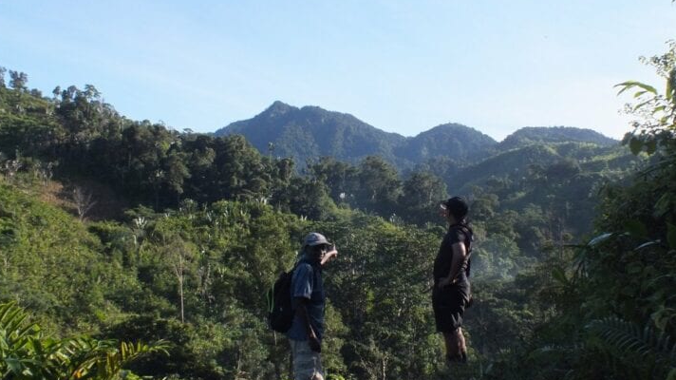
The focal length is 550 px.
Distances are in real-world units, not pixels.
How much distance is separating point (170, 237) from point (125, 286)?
6.31m

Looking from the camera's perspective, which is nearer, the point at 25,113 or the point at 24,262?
the point at 24,262

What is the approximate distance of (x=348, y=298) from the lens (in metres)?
25.8

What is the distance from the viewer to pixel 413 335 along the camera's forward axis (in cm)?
2297

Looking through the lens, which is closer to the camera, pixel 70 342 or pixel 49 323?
pixel 70 342

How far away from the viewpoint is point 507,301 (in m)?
27.0

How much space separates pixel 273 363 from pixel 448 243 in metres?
17.2

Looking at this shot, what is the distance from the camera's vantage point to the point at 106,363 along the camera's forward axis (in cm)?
268

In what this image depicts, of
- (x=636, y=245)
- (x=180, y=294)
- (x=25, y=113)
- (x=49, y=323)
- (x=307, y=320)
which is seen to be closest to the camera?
(x=636, y=245)

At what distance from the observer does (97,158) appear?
4997 centimetres

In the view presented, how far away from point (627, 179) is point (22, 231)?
3621 centimetres

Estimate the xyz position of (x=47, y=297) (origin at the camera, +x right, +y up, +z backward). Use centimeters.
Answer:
(-1363, -506, -2622)

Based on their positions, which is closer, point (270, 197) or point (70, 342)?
point (70, 342)

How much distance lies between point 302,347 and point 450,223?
1.33 metres

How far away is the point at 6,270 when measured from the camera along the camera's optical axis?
28.1m

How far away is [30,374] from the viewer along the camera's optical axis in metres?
2.47

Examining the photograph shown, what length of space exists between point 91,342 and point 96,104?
204 feet

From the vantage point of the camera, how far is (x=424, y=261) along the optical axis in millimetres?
27084

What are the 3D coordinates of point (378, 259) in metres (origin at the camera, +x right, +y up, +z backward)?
(1.99, -3.43, -27.15)

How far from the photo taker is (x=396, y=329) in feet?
76.0

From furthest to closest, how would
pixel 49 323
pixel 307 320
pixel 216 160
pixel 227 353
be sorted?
pixel 216 160
pixel 49 323
pixel 227 353
pixel 307 320

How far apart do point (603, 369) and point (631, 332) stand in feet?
0.87

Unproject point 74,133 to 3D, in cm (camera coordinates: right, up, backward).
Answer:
(-2402, 516, -5068)
